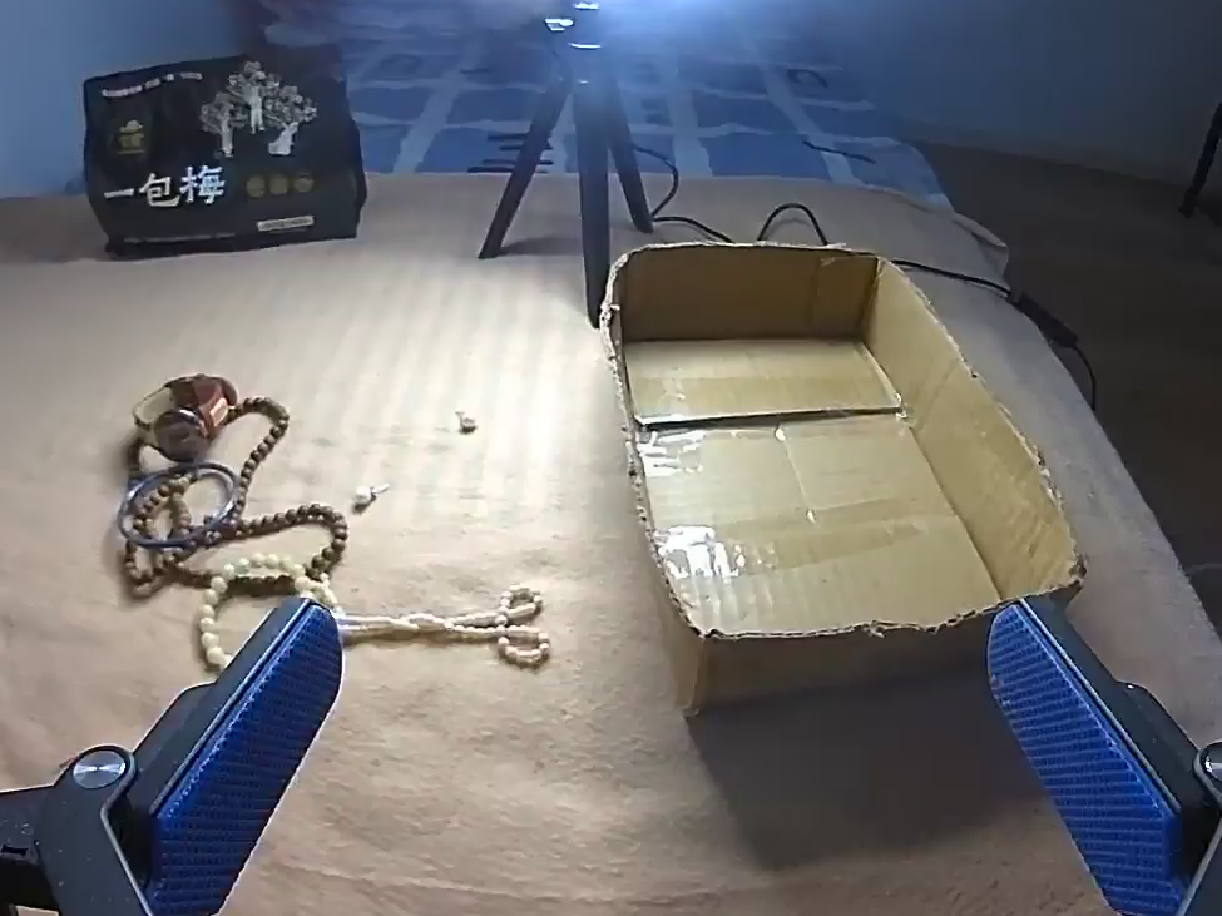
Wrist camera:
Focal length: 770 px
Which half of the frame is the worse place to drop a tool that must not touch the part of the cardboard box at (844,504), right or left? Right.
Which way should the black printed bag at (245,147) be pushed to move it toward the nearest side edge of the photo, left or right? Left.
